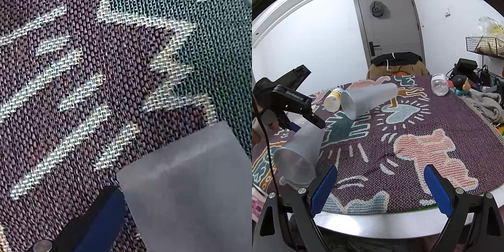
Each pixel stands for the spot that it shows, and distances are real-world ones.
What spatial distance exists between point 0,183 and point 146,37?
117 mm

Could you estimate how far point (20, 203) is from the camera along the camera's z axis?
149mm

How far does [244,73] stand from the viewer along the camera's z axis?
147 millimetres

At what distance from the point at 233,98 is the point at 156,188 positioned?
0.215 feet

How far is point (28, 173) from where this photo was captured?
150 mm

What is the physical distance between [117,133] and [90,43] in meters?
0.052

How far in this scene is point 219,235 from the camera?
11.8cm

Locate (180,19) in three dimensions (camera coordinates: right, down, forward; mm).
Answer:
(29, -60, 150)

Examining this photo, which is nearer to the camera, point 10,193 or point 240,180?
point 240,180

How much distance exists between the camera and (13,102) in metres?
0.153

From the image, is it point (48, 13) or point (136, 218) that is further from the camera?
point (48, 13)

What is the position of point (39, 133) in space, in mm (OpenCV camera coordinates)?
(-49, 4, 151)

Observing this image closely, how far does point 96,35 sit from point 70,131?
2.12 inches

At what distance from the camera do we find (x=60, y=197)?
149 mm

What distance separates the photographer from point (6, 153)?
151mm

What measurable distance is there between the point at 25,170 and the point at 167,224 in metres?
0.082

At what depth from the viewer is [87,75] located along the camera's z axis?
0.151m

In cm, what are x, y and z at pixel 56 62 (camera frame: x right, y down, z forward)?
(-4.1, -3.4, 15.3)

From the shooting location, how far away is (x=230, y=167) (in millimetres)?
126

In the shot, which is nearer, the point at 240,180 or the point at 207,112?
the point at 240,180

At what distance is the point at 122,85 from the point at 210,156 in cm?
5.9
